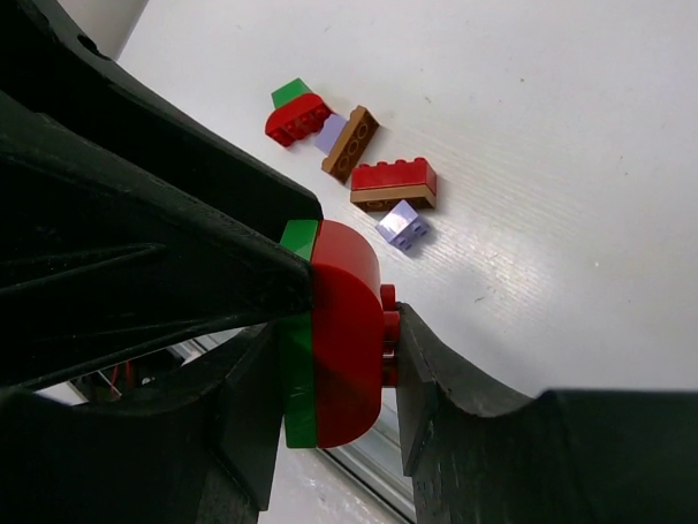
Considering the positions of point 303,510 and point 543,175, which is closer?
point 543,175

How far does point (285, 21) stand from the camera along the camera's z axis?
18.61 inches

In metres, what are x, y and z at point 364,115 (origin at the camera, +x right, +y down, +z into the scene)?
(0.013, -0.124, 0.382)

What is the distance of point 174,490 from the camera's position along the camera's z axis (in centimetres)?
6.2

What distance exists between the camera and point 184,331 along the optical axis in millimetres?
104

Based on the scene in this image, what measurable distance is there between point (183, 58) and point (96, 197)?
51.9 cm

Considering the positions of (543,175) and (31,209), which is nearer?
(31,209)

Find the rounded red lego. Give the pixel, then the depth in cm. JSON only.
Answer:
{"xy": [353, 328], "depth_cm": 12.0}

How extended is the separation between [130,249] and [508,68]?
0.354 m

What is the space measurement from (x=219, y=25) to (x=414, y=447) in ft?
1.811

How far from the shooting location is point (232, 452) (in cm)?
8.0

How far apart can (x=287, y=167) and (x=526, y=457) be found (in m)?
0.420

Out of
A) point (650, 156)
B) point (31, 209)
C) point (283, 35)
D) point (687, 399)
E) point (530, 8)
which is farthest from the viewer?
point (283, 35)

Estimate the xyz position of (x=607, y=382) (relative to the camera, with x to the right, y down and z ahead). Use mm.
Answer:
(171, 80, 294)

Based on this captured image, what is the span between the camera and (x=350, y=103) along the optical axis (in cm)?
41.9

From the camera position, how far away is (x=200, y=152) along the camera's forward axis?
0.413 feet

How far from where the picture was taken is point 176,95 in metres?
0.523

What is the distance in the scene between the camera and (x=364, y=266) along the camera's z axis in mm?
123
